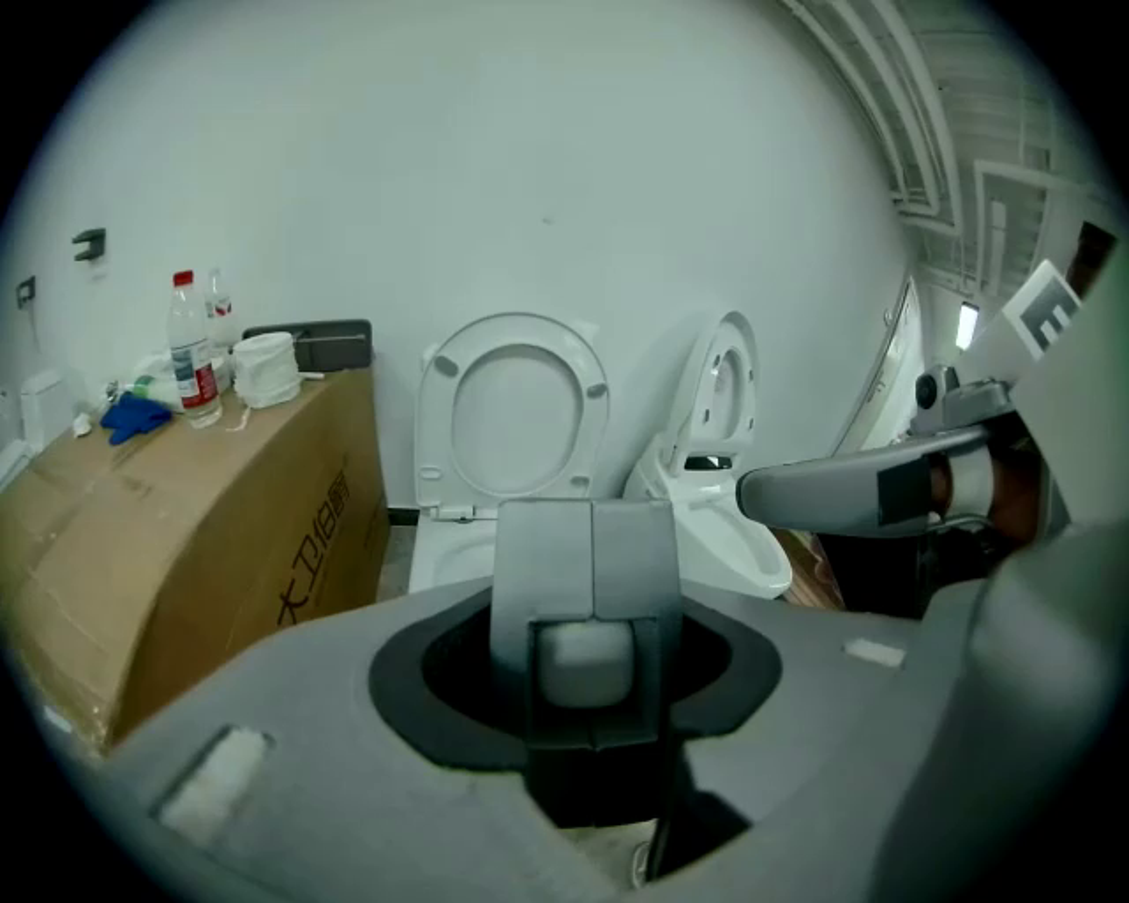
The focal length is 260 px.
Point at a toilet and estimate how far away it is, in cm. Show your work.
Pixel: (512, 402)
Endpoints: (414, 450), (596, 456)
Size in pixels = √((596 − 414)² + (456 − 450)²) = 182 px
Physical size ≈ 34.3 cm
Distance from the camera = focal length × physical size / size in pixels = 260 × 34.3 / 182 = 49.0 cm
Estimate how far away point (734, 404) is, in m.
0.87
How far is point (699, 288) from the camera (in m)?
0.73
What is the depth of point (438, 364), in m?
0.38
